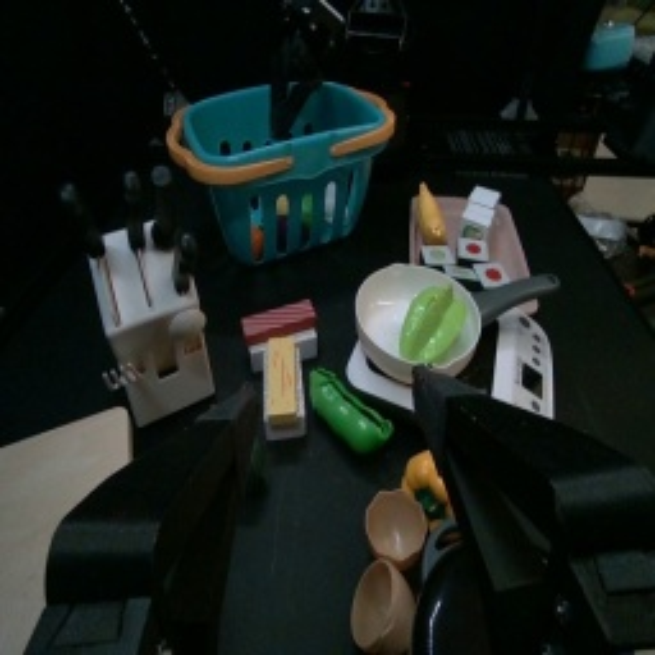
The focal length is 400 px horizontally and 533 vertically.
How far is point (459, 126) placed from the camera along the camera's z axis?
81.6 cm

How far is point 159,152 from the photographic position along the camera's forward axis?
784 mm

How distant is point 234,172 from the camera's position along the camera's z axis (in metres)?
0.45

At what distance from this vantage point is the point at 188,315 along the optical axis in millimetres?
357
